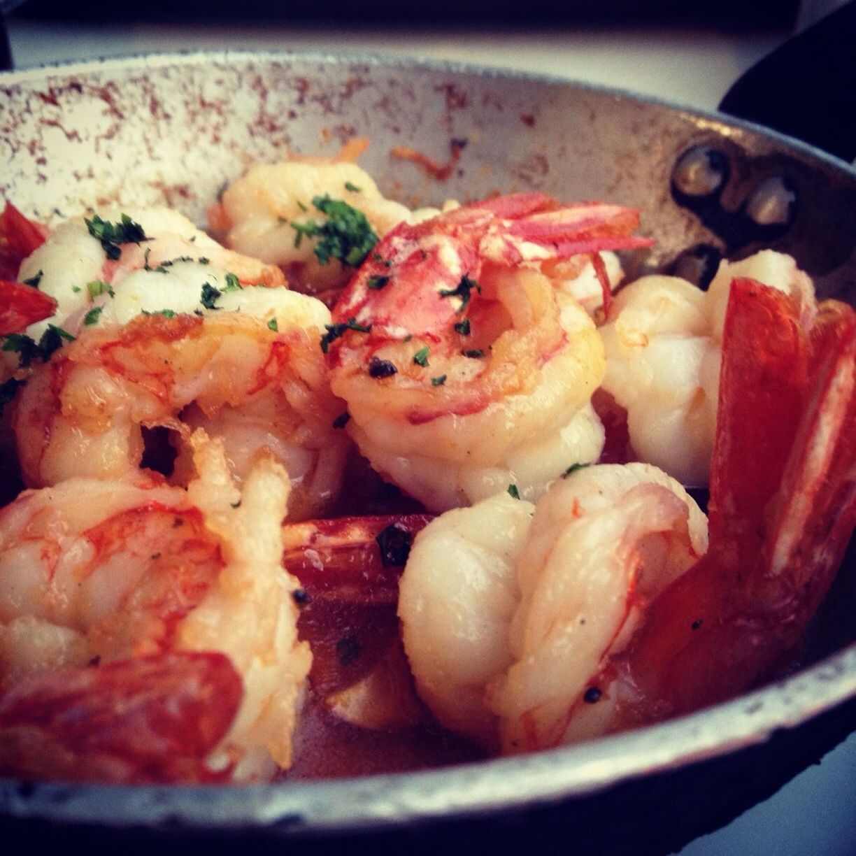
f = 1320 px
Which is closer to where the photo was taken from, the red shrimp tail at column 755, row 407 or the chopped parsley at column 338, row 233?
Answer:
the red shrimp tail
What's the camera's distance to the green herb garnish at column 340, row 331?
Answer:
0.205 meters
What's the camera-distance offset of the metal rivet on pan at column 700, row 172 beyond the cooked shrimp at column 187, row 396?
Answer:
0.061 meters
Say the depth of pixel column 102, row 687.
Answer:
0.146 meters
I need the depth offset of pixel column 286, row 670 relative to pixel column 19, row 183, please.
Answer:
-0.086 meters
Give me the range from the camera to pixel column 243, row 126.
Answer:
0.272 meters
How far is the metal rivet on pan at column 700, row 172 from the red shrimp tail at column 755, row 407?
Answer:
0.101 meters
